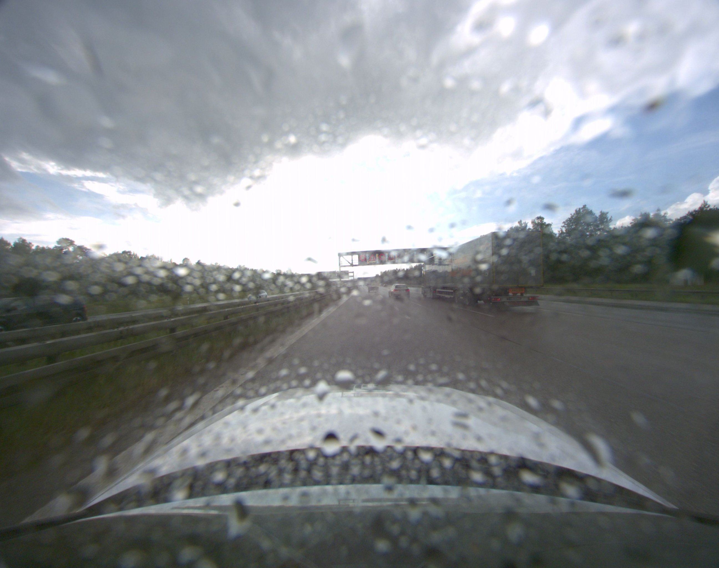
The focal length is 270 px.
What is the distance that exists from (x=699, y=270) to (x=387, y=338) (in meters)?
36.3

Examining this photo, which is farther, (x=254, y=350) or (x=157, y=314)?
(x=157, y=314)

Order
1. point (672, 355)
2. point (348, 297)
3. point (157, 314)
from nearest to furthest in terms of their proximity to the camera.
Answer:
point (672, 355), point (157, 314), point (348, 297)

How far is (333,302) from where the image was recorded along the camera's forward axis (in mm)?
22681

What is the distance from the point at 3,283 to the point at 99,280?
19349mm

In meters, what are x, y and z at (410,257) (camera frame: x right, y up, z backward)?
(9.14, 4.93, -53.42)

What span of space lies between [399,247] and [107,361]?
51318 millimetres

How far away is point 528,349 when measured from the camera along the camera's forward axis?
19.4ft

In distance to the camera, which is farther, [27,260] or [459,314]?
[27,260]

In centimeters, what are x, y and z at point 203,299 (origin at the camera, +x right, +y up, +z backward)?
(-3602, -367, -6014)

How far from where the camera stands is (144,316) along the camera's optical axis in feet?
23.9

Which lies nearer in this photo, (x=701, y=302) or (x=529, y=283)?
(x=529, y=283)

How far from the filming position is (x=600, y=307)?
47.5ft

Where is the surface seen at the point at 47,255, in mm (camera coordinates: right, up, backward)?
(-66039, 5474, -56114)

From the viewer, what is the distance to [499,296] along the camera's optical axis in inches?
500

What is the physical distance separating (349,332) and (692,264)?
36253 mm

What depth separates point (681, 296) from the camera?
57.7 ft

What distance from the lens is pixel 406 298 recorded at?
25.5m

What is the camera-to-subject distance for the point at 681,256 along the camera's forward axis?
1084 inches

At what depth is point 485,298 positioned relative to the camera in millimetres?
14680

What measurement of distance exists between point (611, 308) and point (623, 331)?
25.3 ft

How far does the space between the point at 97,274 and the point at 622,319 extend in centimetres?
8183

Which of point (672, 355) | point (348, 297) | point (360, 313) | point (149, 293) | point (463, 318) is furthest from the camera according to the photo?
point (149, 293)
